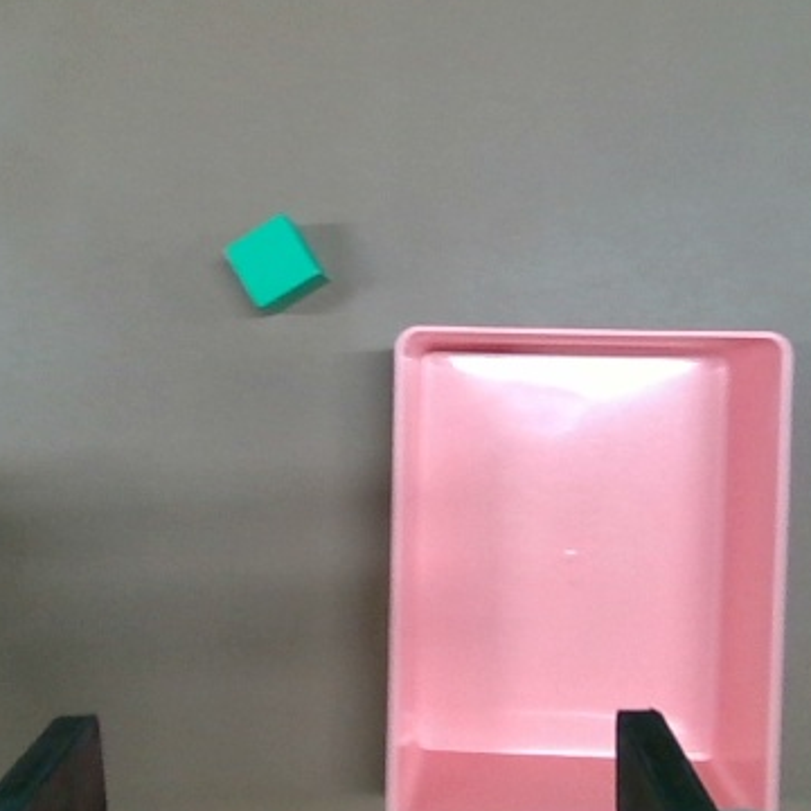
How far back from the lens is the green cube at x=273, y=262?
60.1 centimetres, roughly.
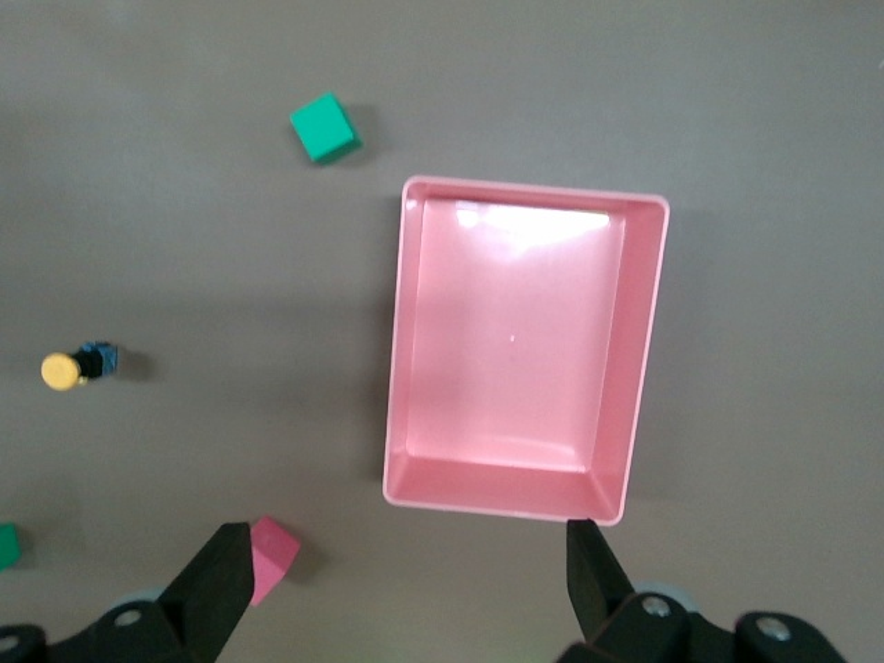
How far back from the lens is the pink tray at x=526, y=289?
59.3 centimetres, roughly.
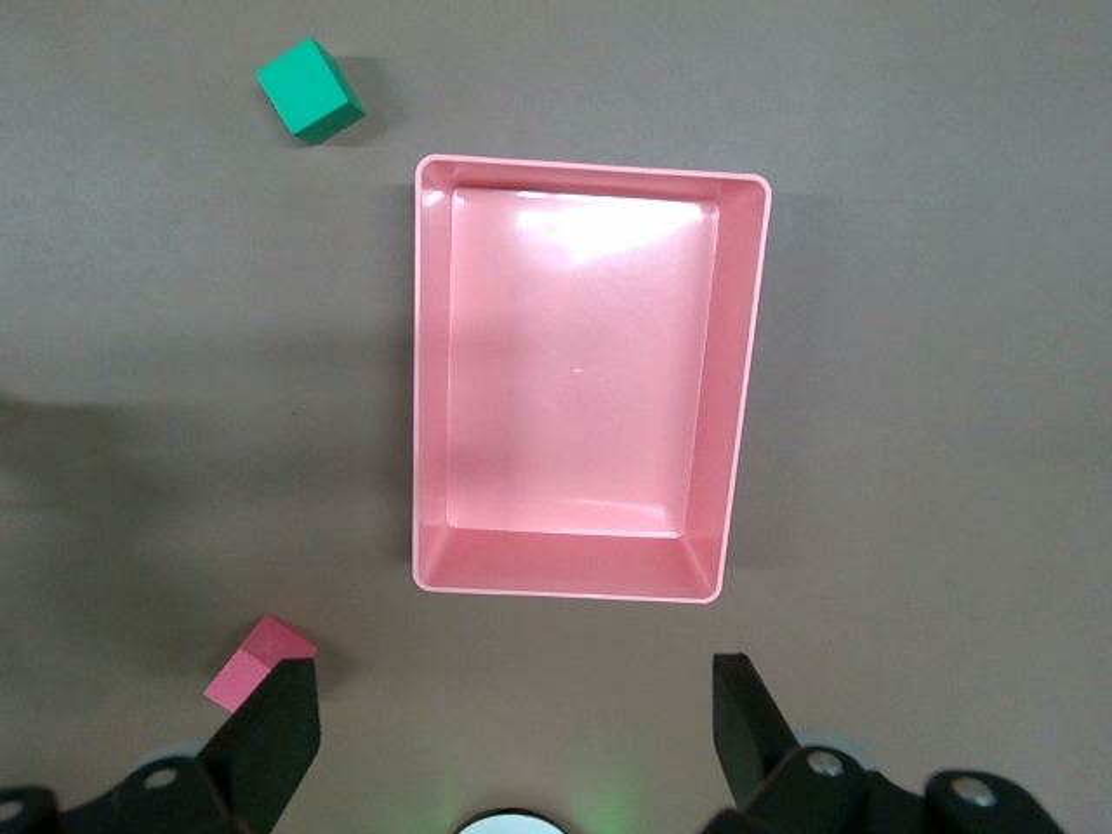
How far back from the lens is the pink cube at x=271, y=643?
61.5 centimetres, roughly.
